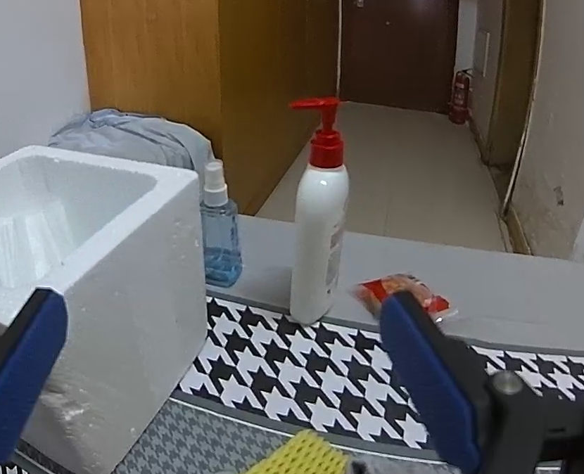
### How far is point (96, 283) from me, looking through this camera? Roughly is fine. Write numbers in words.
twenty centimetres

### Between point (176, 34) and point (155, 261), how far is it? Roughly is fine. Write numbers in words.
one hundred twenty-nine centimetres

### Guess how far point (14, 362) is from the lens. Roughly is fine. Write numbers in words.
eight centimetres

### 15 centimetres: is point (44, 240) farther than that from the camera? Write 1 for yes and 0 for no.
1

